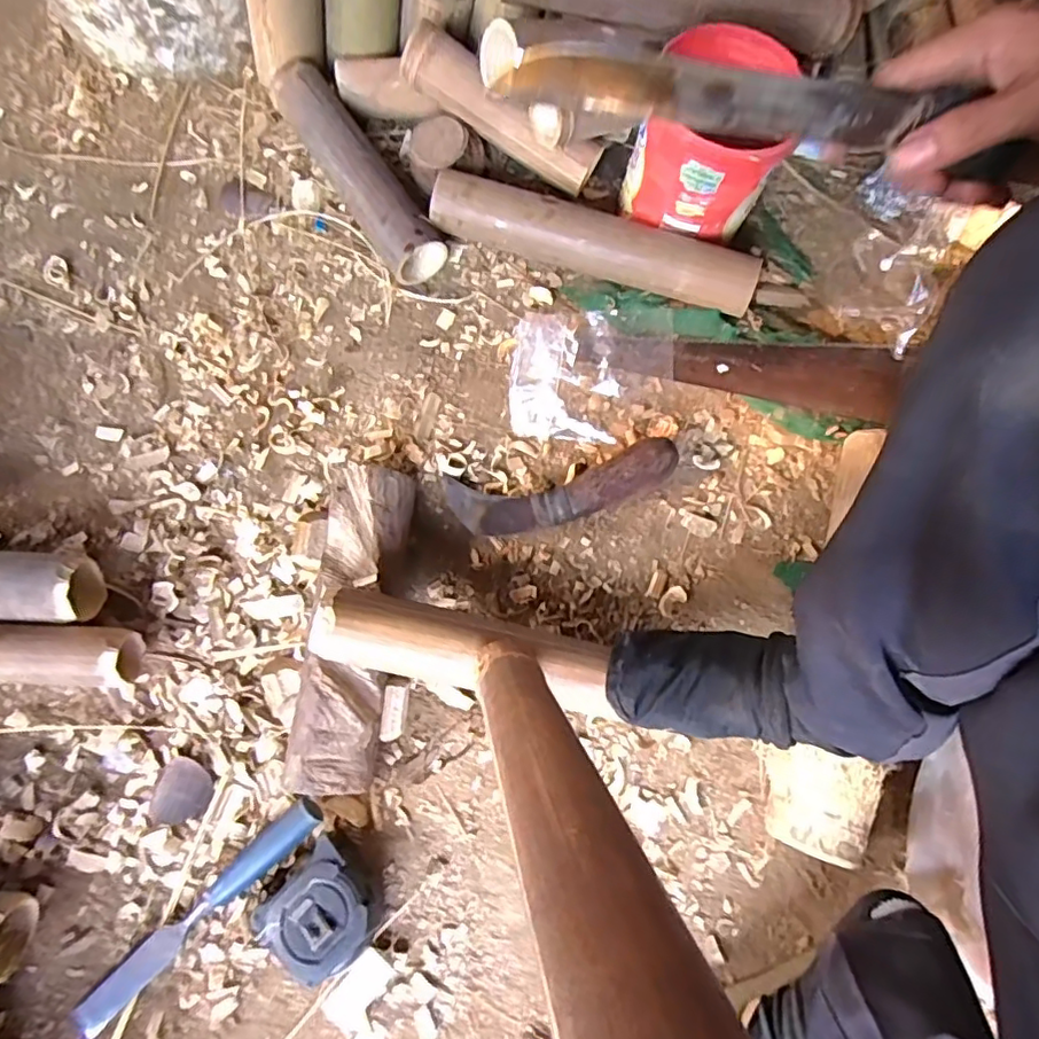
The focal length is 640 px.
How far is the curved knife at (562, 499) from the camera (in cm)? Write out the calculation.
Opposite edges: (445, 507), (678, 462)
Actual size parallel to the image plane ~ 22.2 cm
Size in pixels = sqrt((678 - 445)**2 + (507 - 462)**2) = 237 px
Depth = focal length * actual size / size in pixels = 640 * 22.2 / 237 = 59.9 cm
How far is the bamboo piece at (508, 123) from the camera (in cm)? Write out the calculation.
Opposite edges: (405, 42), (590, 176)
Actual size parallel to the image plane ~ 23.2 cm
Size in pixels = sqrt((590 - 405)**2 + (176 - 42)**2) = 228 px
Depth = focal length * actual size / size in pixels = 640 * 23.2 / 228 = 65.1 cm
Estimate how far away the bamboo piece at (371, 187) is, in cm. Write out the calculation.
Opposite edges: (280, 71), (432, 278)
Actual size parallel to the image plane ~ 27.0 cm
Size in pixels = sqrt((432 - 280)**2 + (278 - 71)**2) = 257 px
Depth = focal length * actual size / size in pixels = 640 * 27.0 / 257 = 67.2 cm
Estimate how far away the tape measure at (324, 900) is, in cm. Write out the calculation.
Opposite edges: (351, 846), (262, 948)
Actual size parallel to the image plane ~ 10.5 cm
Size in pixels = sqrt((351 - 262)**2 + (948 - 846)**2) = 135 px
Depth = focal length * actual size / size in pixels = 640 * 10.5 / 135 = 49.8 cm
